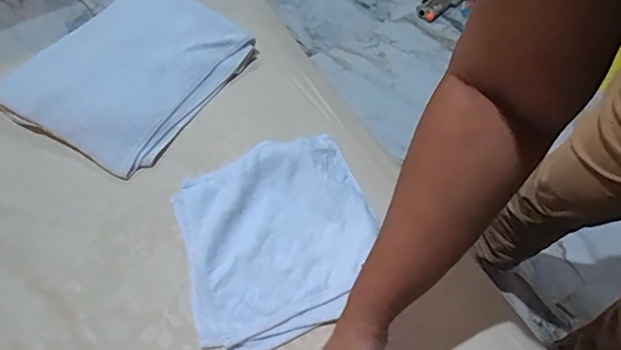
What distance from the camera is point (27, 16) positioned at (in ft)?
5.13

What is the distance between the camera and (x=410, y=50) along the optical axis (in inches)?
57.83

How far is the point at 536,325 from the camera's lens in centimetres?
100.6

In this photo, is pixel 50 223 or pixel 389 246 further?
pixel 50 223

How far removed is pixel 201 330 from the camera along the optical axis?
50.7cm

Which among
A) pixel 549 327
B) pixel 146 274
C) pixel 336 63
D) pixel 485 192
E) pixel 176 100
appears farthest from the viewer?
pixel 336 63

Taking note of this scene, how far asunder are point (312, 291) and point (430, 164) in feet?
0.76

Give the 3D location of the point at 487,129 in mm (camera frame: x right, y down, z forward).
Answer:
(132, -33, 357)

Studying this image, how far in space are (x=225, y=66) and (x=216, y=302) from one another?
0.39 metres

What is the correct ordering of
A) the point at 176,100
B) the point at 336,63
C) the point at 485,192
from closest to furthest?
the point at 485,192, the point at 176,100, the point at 336,63

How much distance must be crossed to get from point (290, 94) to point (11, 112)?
0.43 meters

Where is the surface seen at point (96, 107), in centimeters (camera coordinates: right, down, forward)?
(-31.5, -9.9, 64.9)

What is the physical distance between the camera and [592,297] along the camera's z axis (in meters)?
1.06

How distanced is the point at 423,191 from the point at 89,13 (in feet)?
5.53

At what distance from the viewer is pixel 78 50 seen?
2.302ft

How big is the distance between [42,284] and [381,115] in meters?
0.96

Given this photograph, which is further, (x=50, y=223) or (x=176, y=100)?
(x=176, y=100)

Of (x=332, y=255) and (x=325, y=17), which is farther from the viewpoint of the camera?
(x=325, y=17)

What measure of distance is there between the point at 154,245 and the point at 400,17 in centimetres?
127.2

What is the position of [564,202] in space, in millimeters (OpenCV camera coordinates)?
(365, 42, 688)

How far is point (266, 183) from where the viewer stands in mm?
601

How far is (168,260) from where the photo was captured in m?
0.56

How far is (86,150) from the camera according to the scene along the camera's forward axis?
0.64 m
